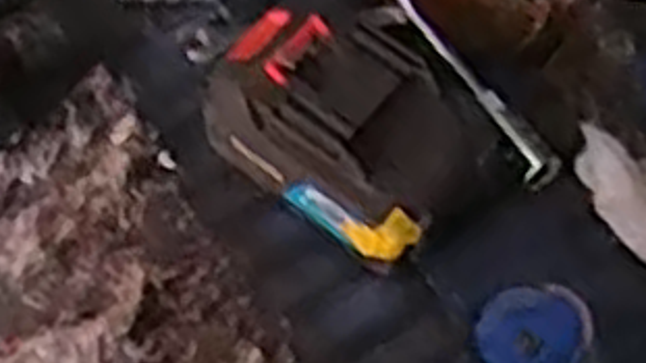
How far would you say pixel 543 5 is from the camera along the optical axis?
64.7 cm

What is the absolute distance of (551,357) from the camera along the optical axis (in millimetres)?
582

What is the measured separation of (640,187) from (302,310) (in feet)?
0.527

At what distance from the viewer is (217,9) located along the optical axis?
25.74 inches

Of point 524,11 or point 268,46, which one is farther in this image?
point 524,11

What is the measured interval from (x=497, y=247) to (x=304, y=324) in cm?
9.5

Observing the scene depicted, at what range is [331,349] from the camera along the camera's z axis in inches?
22.77

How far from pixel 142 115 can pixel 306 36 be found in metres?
0.105

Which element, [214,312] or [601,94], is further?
[601,94]

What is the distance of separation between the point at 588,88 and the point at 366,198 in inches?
5.72

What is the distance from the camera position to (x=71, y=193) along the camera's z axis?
1.984 feet

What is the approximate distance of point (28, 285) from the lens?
1.912 feet

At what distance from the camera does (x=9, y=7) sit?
64.7cm

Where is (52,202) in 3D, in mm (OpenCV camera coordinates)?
(-121, 9, 601)

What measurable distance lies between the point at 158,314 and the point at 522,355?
158 millimetres

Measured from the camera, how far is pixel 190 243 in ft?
1.958

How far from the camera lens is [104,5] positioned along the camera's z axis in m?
0.655

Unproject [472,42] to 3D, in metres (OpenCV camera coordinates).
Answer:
(0.072, -0.067, 0.640)

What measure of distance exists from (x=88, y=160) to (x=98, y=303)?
0.073 metres

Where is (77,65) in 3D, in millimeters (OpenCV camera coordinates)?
(-115, -55, 630)

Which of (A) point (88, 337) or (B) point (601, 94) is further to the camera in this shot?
(B) point (601, 94)
